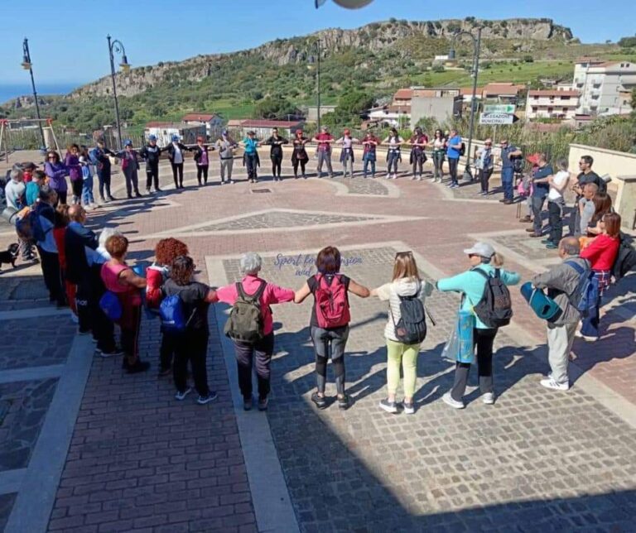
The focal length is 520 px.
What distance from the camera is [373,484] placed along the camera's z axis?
4180mm

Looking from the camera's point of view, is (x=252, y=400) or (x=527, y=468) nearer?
(x=527, y=468)

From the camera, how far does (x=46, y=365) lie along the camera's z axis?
6098mm

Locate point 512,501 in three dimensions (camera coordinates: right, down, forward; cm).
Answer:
(148, 180, 399)

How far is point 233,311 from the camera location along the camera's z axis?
15.3 feet

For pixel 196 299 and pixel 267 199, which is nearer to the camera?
pixel 196 299

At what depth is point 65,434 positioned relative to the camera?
4.83 meters

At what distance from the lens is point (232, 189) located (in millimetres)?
16922

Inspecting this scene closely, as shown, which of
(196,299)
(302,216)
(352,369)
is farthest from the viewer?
(302,216)

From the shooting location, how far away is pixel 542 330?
692 centimetres

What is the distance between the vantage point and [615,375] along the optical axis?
229 inches

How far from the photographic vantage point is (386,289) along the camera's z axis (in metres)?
4.76

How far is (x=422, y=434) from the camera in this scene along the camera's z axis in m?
4.82

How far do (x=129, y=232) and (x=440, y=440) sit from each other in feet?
30.7

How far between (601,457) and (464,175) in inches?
556

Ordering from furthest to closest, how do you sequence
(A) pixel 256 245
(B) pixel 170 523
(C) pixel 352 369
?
(A) pixel 256 245 > (C) pixel 352 369 > (B) pixel 170 523

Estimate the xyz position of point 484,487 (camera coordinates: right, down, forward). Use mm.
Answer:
(1321, 1754, 4148)

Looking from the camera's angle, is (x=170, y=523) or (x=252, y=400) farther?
(x=252, y=400)

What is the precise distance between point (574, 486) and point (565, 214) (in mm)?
10137

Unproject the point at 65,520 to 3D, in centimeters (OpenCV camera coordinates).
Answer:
(-185, 186, 385)

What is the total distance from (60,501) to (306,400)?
2.33 m

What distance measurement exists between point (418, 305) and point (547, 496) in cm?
179

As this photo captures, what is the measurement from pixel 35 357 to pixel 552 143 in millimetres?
19603
